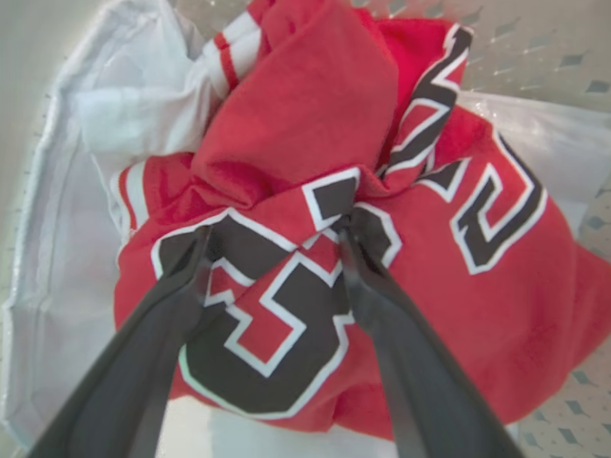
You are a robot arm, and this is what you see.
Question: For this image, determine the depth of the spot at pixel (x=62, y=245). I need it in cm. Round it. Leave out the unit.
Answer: 12

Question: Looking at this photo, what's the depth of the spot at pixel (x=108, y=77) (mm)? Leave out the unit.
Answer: 112

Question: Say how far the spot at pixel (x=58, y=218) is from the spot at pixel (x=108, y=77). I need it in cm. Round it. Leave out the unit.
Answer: 6

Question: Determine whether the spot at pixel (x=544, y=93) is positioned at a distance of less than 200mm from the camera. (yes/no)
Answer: Yes.

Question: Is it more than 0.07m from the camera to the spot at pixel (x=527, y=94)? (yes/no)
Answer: Yes.

